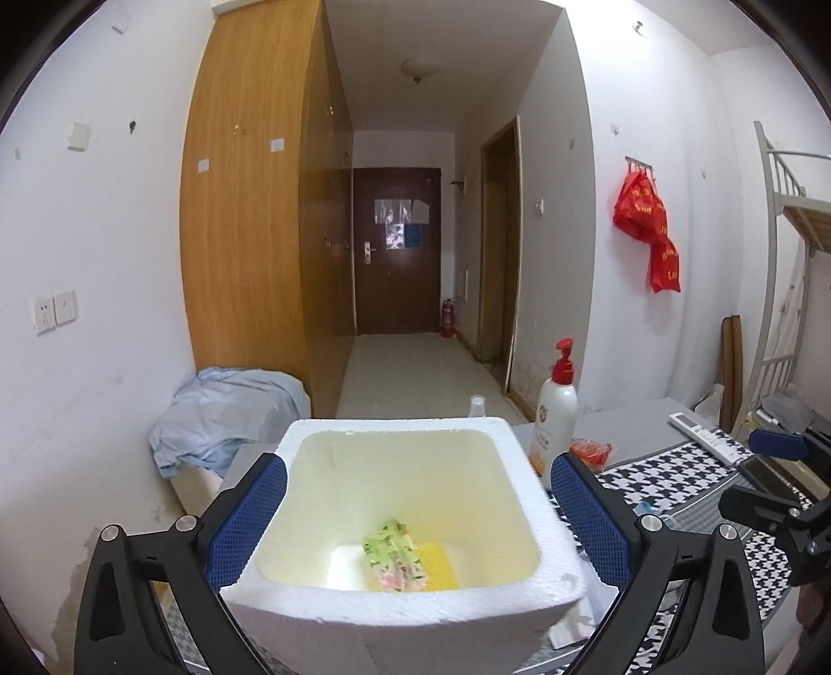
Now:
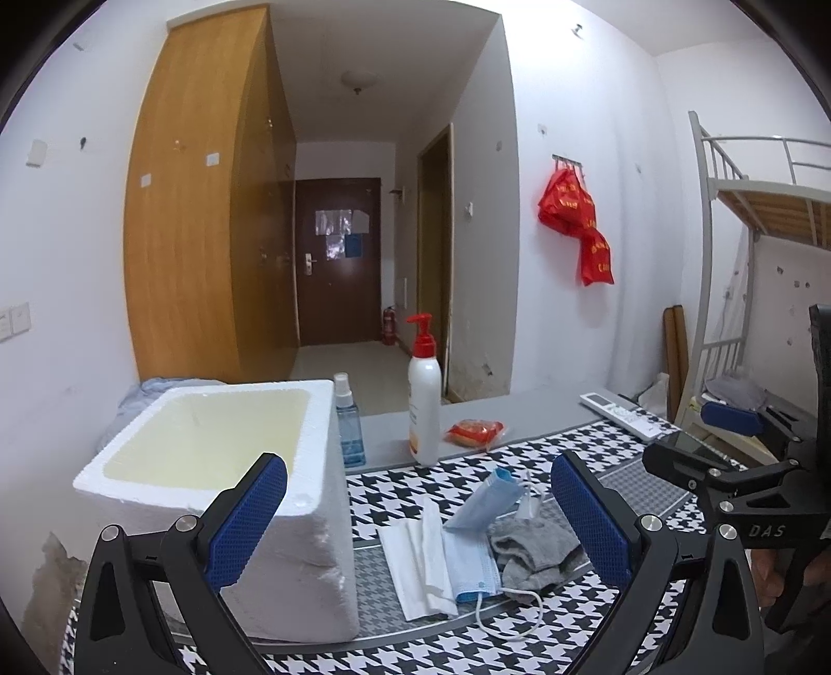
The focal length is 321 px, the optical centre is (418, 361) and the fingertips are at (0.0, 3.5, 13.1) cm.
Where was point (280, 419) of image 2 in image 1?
[451, 466]
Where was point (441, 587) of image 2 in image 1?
[589, 616]
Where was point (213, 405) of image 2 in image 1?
[357, 445]
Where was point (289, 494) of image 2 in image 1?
[551, 576]
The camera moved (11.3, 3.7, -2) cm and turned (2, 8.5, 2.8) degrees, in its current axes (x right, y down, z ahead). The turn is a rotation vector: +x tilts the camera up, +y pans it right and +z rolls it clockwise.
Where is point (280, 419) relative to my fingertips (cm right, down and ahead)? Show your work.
Match in image 1: (451, 466)
Lens distortion: too large to triangulate
Depth ≈ 26.9 cm
Right of the camera ≈ -12.5 cm
Down from the camera ≈ 5.3 cm
From the fingertips = (right, down, depth) − fingertips = (-12.5, 5.3, 26.9) − (0.0, 3.5, 13.1) = (-12.5, 1.8, 13.8) cm
Would the fingertips close on that exact spot? no
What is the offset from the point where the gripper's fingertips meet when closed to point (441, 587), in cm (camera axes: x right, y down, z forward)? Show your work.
Match in image 1: (589, 616)
Lens distortion: too large to triangulate
Depth ≈ 21.2 cm
Right of the camera ≈ 1.9 cm
Down from the camera ≈ 18.4 cm
From the fingertips = (right, down, depth) − fingertips = (1.9, 18.4, 21.2) − (0.0, 3.5, 13.1) = (1.9, 14.9, 8.1) cm
Would the fingertips close on that exact spot? no
